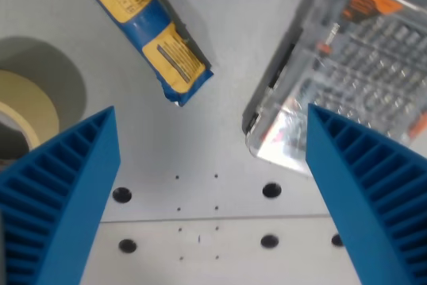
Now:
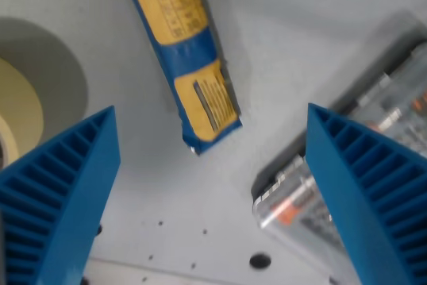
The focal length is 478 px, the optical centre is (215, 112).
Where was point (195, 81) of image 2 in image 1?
[158, 45]
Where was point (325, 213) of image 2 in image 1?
[306, 131]
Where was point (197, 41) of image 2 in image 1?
[149, 12]
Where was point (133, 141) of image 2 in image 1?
[132, 112]
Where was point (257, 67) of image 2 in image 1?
[211, 22]
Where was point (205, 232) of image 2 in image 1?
[216, 176]
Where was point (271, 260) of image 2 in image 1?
[281, 187]
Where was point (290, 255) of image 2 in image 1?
[296, 178]
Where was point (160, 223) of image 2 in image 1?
[177, 177]
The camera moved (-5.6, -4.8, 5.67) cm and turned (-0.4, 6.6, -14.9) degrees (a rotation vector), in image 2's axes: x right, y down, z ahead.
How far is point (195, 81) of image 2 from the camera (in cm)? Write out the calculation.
In image 1: (158, 45)
Lens distortion: small
With the camera's turn undone = (158, 45) rotated by (0.4, -6.6, 14.9) degrees = (122, 20)
Parallax in x = 122 − 195 = -73 px
Pixels from centre = 122 − 215 = -93 px
Depth = (focal length × move right − pixels from centre × move ahead) / parallax = (478 × (-5.6) − (-93) × 5.67) / (-73) = (-2676.8 − (-527.31)) / (-73) = -2149.49 / (-73) = 29.4 cm
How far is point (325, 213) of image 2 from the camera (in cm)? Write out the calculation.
In image 1: (306, 131)
Lens distortion: small
With the camera's turn undone = (306, 131) rotated by (0.4, -6.6, 14.9) degrees = (243, 143)
Parallax in x = 243 − 325 = -82 px
Pixels from centre = 243 − 215 = 28 px
Depth = (focal length × move right − pixels from centre × move ahead) / parallax = (478 × (-5.6) − 28 × 5.67) / (-82) = (-2676.8 − 158.76) / (-82) = -2835.56 / (-82) = 34.6 cm
